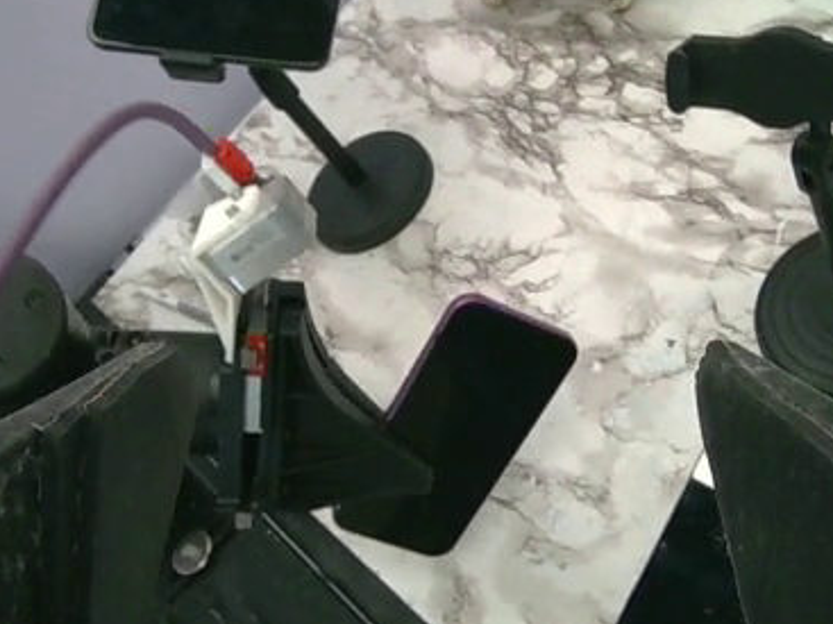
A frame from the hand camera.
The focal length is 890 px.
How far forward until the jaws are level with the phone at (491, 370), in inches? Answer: 6
